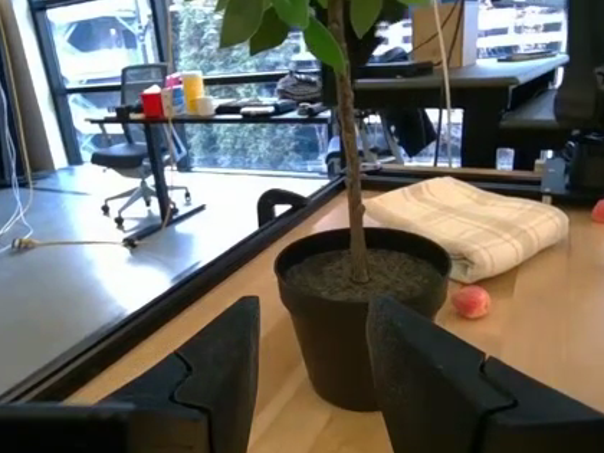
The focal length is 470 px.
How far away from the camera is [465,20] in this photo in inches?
49.61

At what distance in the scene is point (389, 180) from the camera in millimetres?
799

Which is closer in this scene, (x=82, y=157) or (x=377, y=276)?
(x=377, y=276)

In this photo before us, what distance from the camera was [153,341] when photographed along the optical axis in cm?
42.0

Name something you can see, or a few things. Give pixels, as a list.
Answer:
- black pot (360, 309)

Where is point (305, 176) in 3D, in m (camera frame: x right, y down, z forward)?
(0.020, -0.383, 3.589)

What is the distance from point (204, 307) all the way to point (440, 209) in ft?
1.014

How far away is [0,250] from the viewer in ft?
9.223

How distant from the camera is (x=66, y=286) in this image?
231.0 centimetres

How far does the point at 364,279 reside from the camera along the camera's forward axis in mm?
323

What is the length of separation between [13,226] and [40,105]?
1.407 m

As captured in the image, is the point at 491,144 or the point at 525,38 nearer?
the point at 491,144

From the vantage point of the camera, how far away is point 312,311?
0.281m

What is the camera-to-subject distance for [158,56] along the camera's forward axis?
3771mm

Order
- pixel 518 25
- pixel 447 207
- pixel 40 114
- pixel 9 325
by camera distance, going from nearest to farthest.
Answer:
1. pixel 447 207
2. pixel 9 325
3. pixel 518 25
4. pixel 40 114

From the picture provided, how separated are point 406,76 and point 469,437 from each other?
1.239 metres

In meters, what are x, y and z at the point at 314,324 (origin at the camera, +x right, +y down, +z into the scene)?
(0.007, 0.060, 0.287)
